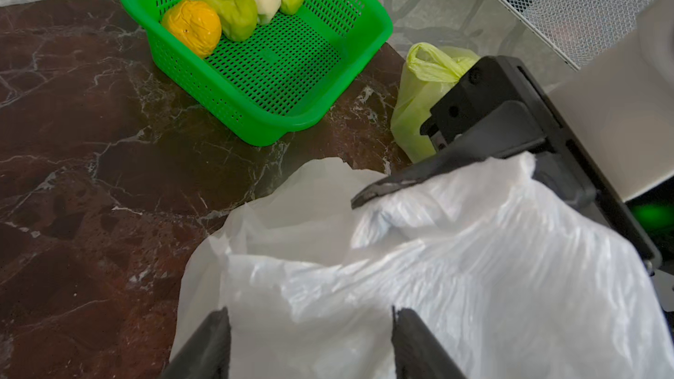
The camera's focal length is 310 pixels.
Prompt: Could the gripper sweep through the whole right half of the photo and hit the part of the knotted white plastic bag at (524, 284)?
Response: yes

Prompt: Which side of the photo is the knotted white plastic bag at (524, 284) on, right or left?
Response: right

Prompt: To push the yellow round fruit at (192, 22) off the farther of the photo's left and right edges, which side of it do I poke, right or left?
Response: left

